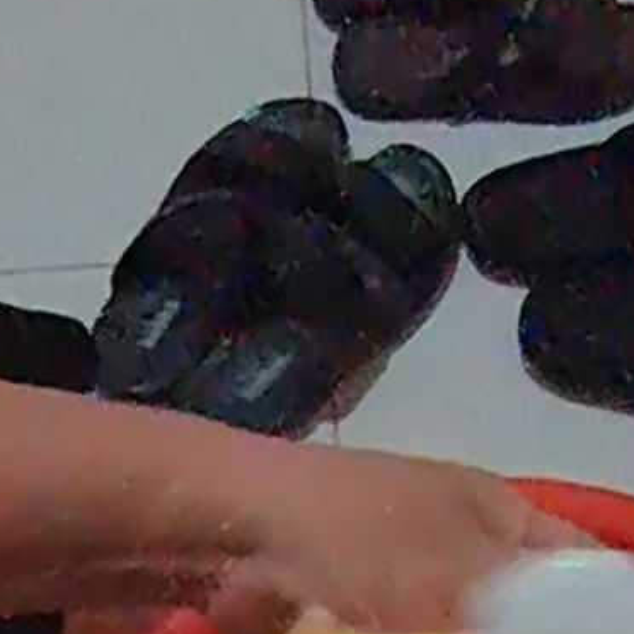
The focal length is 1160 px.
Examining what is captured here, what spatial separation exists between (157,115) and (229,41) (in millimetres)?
92

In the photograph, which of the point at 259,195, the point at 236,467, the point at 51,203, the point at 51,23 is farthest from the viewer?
the point at 51,203

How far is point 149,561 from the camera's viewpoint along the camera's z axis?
31.4 cm

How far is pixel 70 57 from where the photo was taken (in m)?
1.028

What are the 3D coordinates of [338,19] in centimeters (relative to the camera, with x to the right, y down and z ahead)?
(1.9, -24.0, 97.8)

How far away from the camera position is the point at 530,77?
96.5cm

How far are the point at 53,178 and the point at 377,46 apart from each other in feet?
1.055

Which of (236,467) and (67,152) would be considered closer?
(236,467)

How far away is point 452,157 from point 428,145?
0.076 ft

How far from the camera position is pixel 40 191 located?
3.590ft

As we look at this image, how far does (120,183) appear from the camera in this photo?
1100 millimetres

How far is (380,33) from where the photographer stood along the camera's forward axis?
0.979 m

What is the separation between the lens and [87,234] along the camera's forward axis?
1.110 metres

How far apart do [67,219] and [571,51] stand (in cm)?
47.9

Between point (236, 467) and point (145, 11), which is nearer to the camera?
point (236, 467)

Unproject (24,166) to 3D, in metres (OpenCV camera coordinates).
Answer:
(-0.259, -0.132, 1.077)

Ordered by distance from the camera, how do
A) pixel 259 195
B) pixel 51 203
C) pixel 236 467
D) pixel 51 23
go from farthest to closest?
pixel 51 203 > pixel 51 23 > pixel 259 195 > pixel 236 467

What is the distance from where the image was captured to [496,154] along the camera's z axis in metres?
0.926

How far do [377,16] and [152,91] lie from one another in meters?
0.221

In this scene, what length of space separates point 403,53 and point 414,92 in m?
0.034

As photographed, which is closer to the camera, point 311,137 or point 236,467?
point 236,467

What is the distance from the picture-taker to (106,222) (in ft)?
3.657

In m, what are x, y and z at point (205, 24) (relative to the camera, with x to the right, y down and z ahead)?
(-0.096, -0.254, 1.062)
